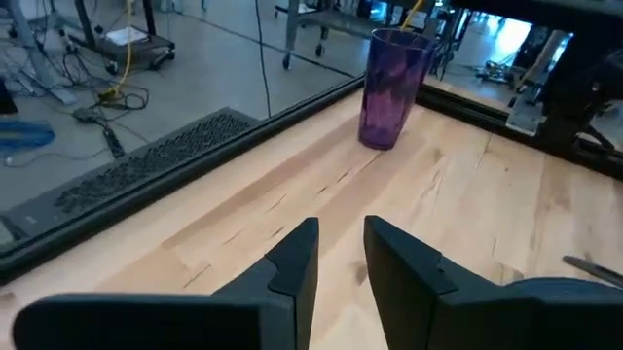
What distance is there between the cup at <391, 87> and the surface at <25, 138>? Report lengths in meters. Digits only. 2.04
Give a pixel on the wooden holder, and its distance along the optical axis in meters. not visible
Give an estimate of the distance between the surface at <51, 177> and the surface at <87, 200>. Report lengths in meters. Digits only. 1.16
Estimate the true distance between the surface at <53, 119> and the surface at <215, 84>. Report lengths in meters. Digits only. 1.06
